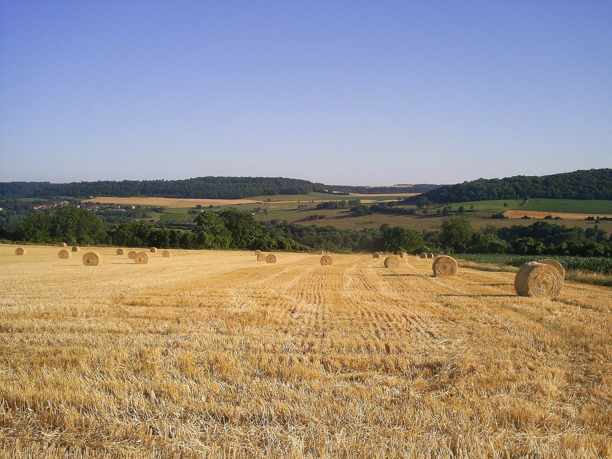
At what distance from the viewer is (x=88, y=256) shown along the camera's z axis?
27906 mm

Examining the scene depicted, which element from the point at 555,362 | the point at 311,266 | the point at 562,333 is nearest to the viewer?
the point at 555,362

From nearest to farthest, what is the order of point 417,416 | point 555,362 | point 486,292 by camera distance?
point 417,416, point 555,362, point 486,292

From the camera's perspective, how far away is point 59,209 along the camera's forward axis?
71.1 meters

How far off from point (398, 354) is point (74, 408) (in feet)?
15.5

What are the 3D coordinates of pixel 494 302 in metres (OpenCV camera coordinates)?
(5.78, 2.23, 13.03)

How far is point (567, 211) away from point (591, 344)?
79.9 metres

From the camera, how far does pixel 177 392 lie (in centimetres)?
526

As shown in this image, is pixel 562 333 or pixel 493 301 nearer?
pixel 562 333

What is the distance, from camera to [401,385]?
5.67 metres

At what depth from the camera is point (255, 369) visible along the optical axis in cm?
615

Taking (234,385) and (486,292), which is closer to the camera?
(234,385)

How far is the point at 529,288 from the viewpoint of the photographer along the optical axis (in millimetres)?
14703

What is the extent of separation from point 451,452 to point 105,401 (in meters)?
3.83

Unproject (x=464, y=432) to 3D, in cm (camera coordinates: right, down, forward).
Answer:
(163, 209, 438)

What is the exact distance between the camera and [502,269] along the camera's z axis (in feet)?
102

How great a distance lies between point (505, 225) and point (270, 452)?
8086cm

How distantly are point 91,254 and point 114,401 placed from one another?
2581 cm

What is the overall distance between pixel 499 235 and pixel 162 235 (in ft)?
185

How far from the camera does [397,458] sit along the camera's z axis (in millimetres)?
3910

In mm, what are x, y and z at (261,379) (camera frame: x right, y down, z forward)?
(-607, 2034, 5773)

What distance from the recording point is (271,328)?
8.88 metres

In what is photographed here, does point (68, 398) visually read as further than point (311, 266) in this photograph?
No
